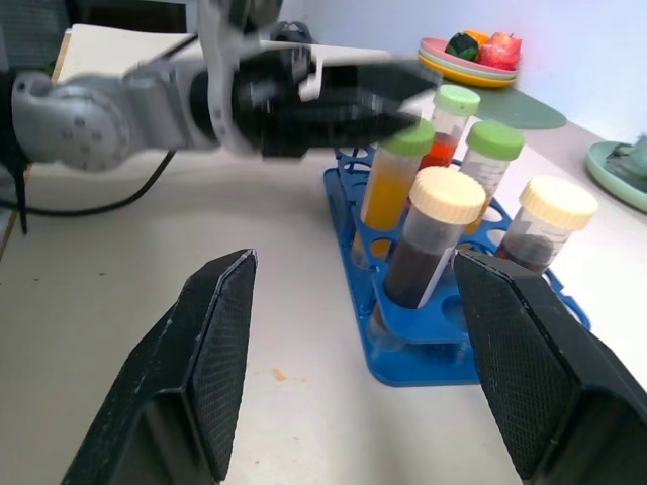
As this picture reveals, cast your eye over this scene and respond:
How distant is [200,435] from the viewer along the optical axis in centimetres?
6.2

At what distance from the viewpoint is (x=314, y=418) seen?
0.681ft

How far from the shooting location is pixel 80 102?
24.3 centimetres

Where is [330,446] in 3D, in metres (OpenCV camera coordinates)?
(0.007, 0.103, 0.198)

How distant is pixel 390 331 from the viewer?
21.4 cm

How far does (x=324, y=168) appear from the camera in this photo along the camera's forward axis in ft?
1.351

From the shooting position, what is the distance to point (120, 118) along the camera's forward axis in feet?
0.837

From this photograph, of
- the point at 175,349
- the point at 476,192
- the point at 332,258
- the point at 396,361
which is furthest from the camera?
the point at 332,258

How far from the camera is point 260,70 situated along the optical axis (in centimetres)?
23.4

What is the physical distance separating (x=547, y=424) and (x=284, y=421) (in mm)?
164

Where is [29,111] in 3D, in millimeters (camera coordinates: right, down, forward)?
(-175, -78, 243)

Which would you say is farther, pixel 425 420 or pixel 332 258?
pixel 332 258

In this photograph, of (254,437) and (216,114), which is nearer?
(254,437)

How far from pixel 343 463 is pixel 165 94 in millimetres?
237

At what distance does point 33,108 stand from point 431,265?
0.825 feet

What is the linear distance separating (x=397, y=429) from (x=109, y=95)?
0.856 feet

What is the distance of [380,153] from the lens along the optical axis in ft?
0.788

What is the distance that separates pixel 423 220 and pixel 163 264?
0.179 metres

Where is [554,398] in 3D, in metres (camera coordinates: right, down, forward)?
(0.037, 0.025, 0.062)

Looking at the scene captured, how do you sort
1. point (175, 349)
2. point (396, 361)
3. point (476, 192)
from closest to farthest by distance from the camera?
point (175, 349) → point (476, 192) → point (396, 361)

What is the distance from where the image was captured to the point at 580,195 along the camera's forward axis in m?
0.210

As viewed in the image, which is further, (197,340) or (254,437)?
(254,437)

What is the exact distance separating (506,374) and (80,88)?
0.279m
